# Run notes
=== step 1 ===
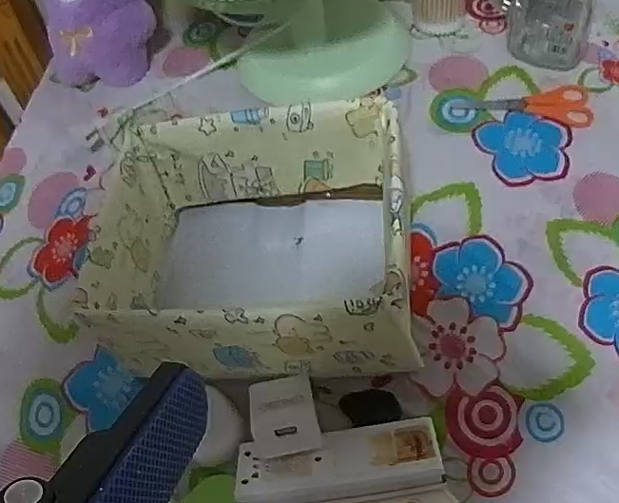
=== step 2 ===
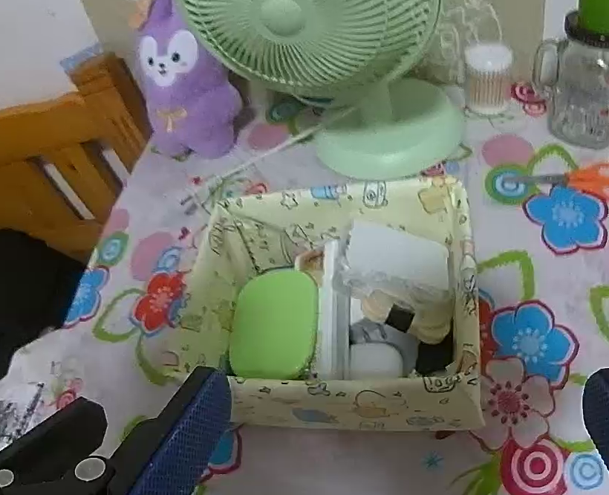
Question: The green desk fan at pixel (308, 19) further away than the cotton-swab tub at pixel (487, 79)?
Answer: no

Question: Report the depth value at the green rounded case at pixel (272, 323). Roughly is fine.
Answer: 34 cm

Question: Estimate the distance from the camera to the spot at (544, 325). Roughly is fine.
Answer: 32 cm

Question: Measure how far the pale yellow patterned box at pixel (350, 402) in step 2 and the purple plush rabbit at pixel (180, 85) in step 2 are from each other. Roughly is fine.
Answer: 41 cm

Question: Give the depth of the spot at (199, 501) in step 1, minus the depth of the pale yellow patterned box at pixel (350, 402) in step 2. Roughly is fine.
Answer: 10 cm

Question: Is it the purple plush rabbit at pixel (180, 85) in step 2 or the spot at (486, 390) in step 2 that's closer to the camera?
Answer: the spot at (486, 390) in step 2

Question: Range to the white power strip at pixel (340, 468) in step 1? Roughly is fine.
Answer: 32 cm

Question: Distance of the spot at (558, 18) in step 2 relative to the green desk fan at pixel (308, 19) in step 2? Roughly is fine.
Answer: 35 cm

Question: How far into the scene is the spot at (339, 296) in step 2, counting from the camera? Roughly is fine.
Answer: 34 cm

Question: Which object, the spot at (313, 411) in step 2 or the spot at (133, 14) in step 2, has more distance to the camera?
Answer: the spot at (133, 14) in step 2

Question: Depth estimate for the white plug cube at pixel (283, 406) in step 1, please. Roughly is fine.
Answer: 34 cm

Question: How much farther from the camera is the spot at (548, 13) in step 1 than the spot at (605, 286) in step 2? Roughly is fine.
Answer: 13 cm

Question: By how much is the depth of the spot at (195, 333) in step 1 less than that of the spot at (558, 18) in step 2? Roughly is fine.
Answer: 12 cm

